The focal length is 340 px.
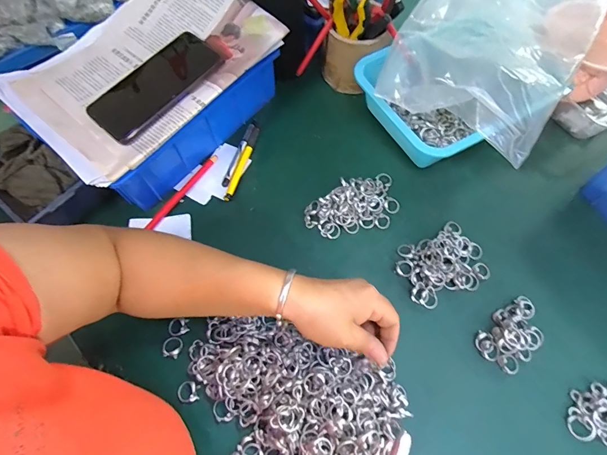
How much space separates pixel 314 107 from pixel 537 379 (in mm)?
463

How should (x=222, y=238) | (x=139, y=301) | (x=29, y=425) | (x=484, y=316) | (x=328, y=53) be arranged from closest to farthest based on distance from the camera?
(x=29, y=425) < (x=139, y=301) < (x=484, y=316) < (x=222, y=238) < (x=328, y=53)

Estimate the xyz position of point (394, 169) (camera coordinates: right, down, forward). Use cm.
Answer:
(13.2, -8.4, 48.8)

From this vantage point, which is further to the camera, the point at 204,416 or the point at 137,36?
the point at 137,36

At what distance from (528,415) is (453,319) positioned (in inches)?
4.57

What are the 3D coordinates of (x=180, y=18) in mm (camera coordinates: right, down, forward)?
(-163, -277, 466)

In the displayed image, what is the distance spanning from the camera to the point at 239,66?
0.43 meters

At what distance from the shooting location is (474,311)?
0.40 m

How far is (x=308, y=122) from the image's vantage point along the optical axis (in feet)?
1.73

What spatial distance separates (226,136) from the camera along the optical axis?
507 millimetres

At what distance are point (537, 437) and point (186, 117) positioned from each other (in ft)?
1.68

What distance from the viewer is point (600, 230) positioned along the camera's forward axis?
44.1 cm

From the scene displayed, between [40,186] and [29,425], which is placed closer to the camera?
[29,425]

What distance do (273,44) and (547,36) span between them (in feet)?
1.24

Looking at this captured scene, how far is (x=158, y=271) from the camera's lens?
1.040 ft

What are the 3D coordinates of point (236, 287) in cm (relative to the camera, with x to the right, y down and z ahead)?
(-5.8, 5.3, 30.8)

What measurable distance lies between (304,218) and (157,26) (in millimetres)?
328

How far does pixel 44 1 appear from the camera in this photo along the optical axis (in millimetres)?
1944

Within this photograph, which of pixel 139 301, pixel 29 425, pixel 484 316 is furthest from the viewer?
pixel 484 316

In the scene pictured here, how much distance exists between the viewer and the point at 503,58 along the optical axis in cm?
38.3

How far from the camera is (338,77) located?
1.775ft

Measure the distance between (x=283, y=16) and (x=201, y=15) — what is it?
0.11m

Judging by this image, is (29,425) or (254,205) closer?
(29,425)
